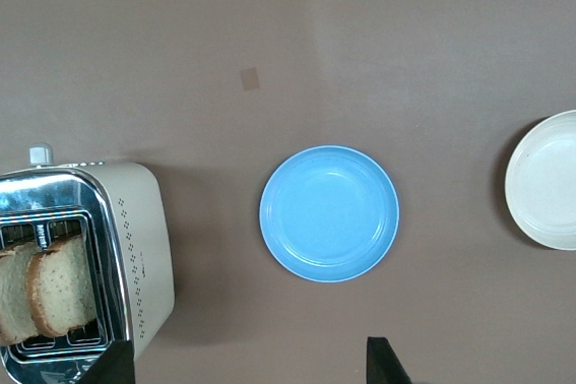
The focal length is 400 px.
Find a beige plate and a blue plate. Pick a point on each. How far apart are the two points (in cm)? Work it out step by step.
Beige plate: at (559, 181), depth ≈ 55.9 cm
Blue plate: at (330, 213), depth ≈ 57.9 cm
Offset across the image ≈ 32.9 cm
Depth offset = 57.9 − 55.9 = 2.0 cm
Total distance = √(offset across the image² + depth offset²) = √(32.9² + 2.0²) = 33.0 cm
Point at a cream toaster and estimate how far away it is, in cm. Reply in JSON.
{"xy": [137, 244], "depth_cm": 46.9}
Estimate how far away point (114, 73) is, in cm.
56.9
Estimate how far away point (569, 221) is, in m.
0.57
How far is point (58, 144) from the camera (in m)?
0.58
